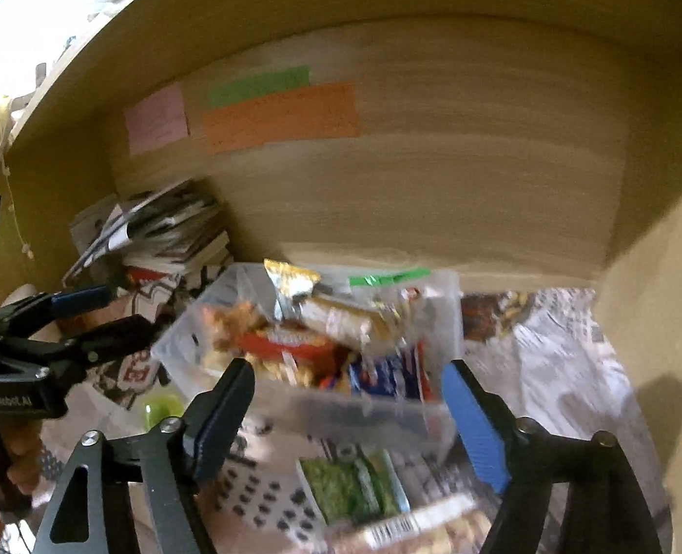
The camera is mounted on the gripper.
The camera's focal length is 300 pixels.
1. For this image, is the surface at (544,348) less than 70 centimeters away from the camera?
yes
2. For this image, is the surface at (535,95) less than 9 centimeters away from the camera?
no
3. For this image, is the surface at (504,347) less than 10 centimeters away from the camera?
no
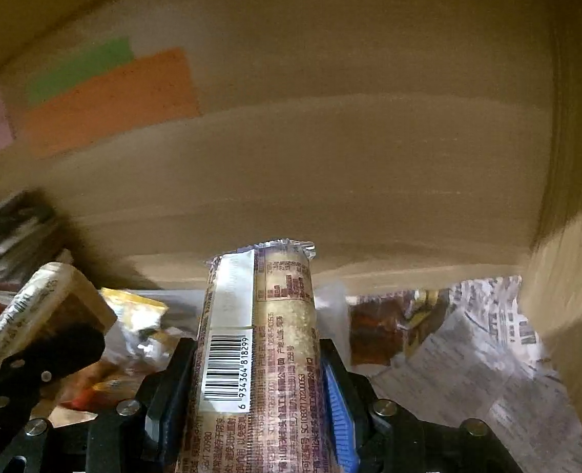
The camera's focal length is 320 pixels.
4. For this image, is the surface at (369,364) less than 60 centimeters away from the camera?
yes
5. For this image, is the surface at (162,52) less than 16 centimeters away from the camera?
no
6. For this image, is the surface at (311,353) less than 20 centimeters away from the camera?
yes
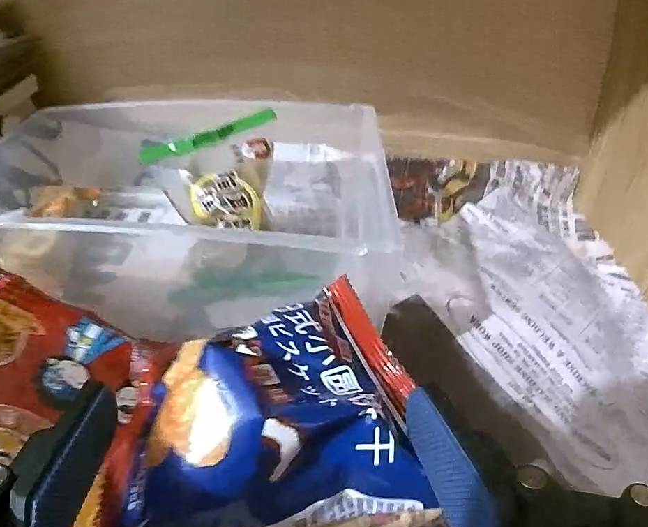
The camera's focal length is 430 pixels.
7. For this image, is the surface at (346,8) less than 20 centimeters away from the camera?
no
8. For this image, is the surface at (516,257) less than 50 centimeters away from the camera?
yes
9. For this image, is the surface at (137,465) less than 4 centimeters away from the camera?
no
